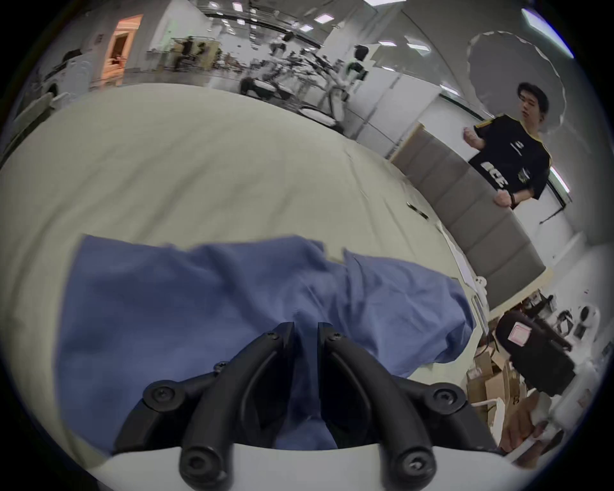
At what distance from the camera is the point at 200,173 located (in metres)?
0.20

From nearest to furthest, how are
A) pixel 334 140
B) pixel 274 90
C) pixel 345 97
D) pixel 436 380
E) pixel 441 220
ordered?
pixel 436 380, pixel 334 140, pixel 441 220, pixel 345 97, pixel 274 90

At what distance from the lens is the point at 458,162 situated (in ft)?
2.24

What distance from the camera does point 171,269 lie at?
103mm

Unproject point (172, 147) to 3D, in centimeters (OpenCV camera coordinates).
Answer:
(-20.4, -14.9, 19.8)

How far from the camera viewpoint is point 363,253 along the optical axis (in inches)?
9.93

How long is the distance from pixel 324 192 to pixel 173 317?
28.6cm

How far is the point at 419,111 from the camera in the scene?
1785mm

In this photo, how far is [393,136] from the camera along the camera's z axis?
2.25 meters

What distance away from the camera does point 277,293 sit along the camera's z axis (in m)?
0.13

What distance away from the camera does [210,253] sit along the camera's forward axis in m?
0.12

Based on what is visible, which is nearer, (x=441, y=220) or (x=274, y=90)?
(x=441, y=220)

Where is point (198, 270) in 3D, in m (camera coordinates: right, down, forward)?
(-0.078, 0.017, 0.114)

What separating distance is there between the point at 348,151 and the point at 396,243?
18.35 inches

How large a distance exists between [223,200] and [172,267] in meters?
0.10

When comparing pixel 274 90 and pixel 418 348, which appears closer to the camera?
pixel 418 348

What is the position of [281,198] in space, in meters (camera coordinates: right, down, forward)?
(-0.035, -0.065, 0.239)

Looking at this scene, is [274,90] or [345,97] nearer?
[345,97]

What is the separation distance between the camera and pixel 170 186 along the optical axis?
16.0 cm

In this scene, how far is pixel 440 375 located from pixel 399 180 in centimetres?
84.8

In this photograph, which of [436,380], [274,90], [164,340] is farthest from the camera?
[274,90]

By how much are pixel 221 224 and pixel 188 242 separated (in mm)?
40

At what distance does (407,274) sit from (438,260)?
1.116 feet
